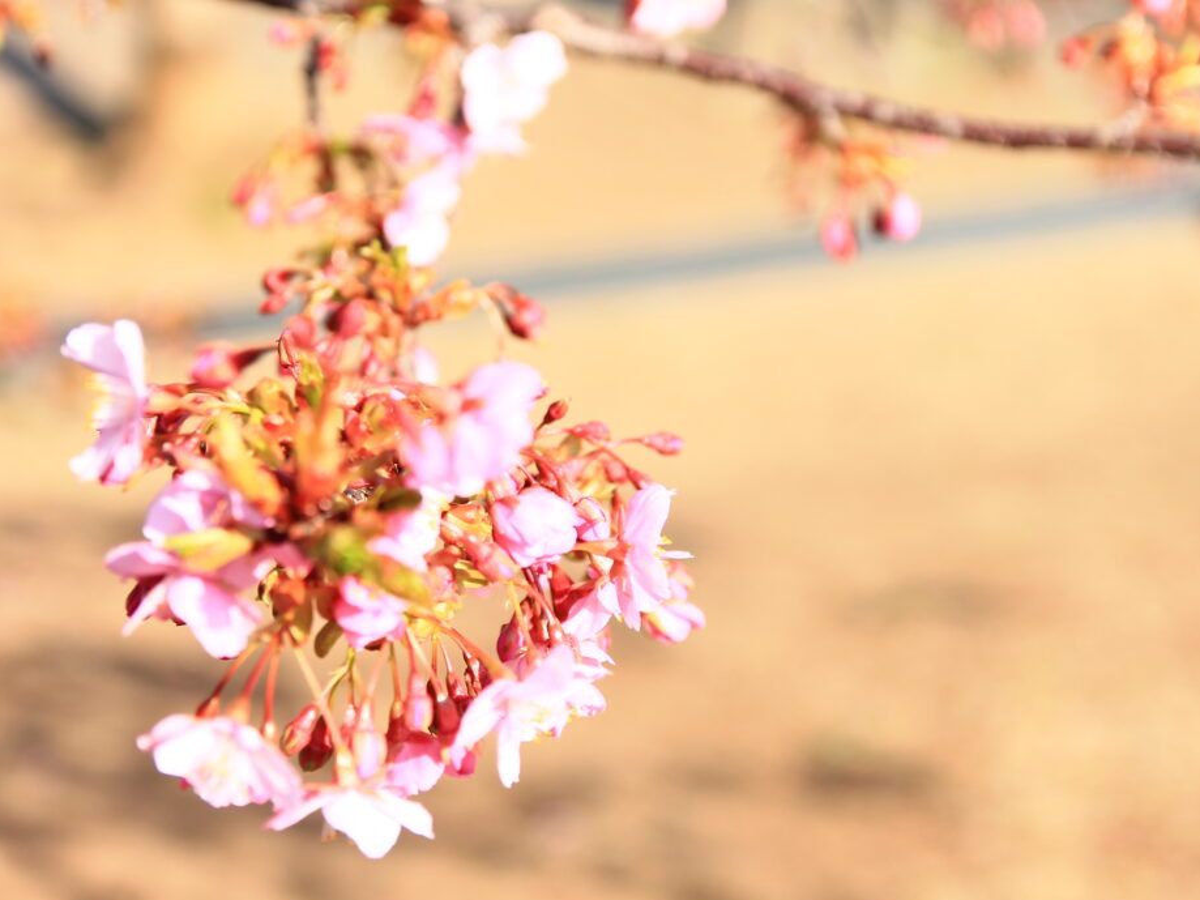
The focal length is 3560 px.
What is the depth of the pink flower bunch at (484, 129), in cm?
75.4
